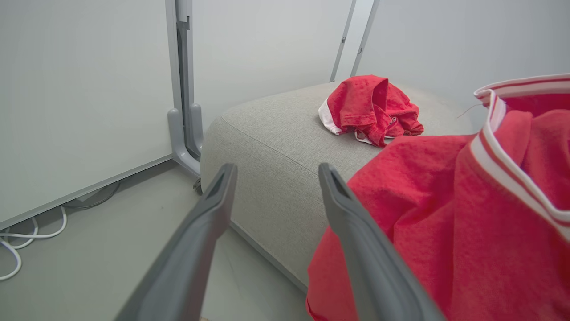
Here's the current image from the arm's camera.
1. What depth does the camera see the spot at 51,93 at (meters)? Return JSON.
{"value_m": 0.436}
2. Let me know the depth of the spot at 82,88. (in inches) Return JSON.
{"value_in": 18.8}
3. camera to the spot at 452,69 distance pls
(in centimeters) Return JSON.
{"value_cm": 110.3}
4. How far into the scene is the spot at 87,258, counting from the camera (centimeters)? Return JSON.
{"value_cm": 49.7}
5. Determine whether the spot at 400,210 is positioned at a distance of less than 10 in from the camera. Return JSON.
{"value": true}
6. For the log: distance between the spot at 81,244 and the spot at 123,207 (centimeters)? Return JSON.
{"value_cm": 13.9}
